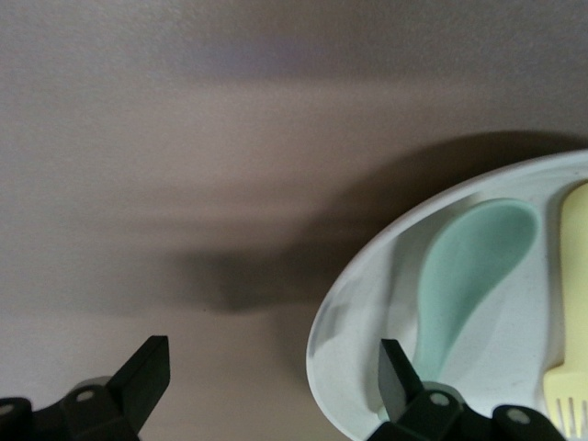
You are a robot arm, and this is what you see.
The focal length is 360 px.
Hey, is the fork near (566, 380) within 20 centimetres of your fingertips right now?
Yes.
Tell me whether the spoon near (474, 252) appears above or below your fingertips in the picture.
Above.
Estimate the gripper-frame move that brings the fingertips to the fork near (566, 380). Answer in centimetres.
15.3 centimetres right, 2.3 centimetres down, 2.2 centimetres forward.
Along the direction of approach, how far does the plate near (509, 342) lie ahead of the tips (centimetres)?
1.6 centimetres.
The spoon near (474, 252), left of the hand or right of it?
Right.
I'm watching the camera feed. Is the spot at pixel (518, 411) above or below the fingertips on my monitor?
Below.
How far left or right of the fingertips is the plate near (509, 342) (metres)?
0.118 metres right.
